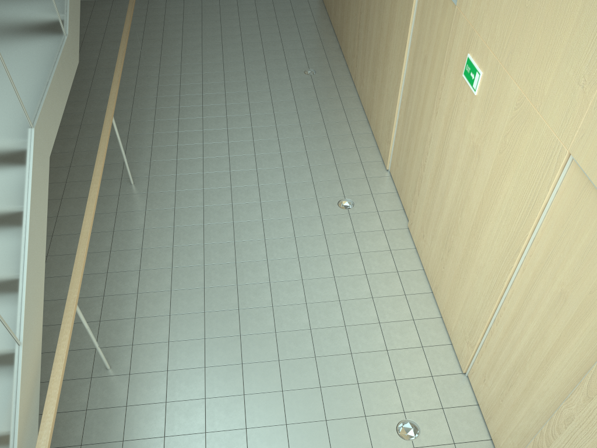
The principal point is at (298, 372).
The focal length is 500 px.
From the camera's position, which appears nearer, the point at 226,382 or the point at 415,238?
the point at 226,382

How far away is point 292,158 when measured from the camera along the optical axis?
6154 mm

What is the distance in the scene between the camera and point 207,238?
529cm

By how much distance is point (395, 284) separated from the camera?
16.0 feet

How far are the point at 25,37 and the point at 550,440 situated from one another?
4.48 meters

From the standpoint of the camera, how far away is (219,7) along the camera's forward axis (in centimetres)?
890

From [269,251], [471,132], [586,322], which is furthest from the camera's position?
[269,251]

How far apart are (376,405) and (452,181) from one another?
196 cm

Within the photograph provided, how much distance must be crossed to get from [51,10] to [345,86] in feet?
14.2

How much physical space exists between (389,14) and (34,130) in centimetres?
401

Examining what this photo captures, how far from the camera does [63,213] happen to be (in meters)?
5.53

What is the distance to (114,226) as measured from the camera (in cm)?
540

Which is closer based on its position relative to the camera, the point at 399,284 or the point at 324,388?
the point at 324,388

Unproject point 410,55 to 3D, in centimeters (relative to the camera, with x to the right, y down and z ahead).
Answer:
(110, -314, 490)

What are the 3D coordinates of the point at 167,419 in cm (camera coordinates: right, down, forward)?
(-106, 38, 401)

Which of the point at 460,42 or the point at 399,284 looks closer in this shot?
the point at 460,42

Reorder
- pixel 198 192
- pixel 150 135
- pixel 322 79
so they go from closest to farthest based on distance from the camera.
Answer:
1. pixel 198 192
2. pixel 150 135
3. pixel 322 79

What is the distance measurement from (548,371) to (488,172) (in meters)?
1.48

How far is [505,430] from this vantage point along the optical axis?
12.0 feet

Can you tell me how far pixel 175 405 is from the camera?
409 cm

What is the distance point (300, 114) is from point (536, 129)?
465 cm

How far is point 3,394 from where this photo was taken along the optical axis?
109 inches

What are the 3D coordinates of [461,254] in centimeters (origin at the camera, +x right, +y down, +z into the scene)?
(134, -96, 406)
